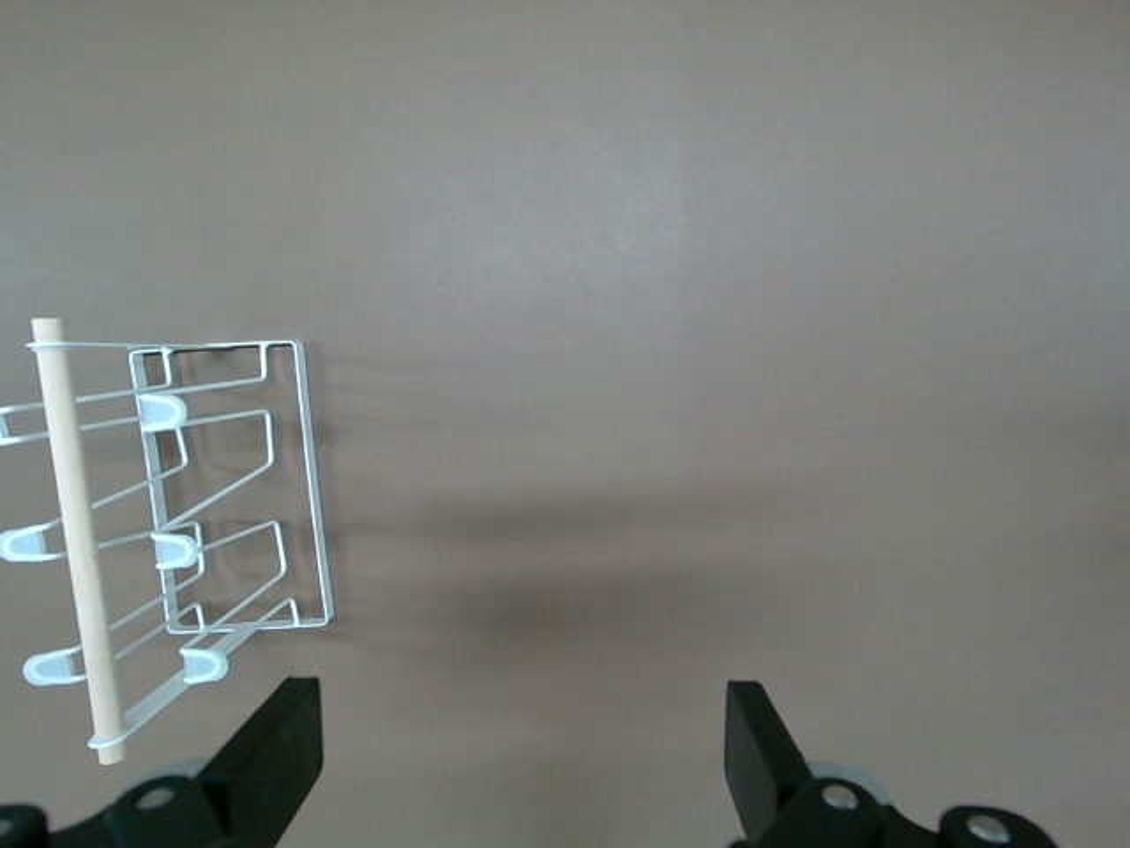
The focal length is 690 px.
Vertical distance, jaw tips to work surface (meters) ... 0.369
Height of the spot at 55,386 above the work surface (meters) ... 0.172
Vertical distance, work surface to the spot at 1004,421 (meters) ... 0.000
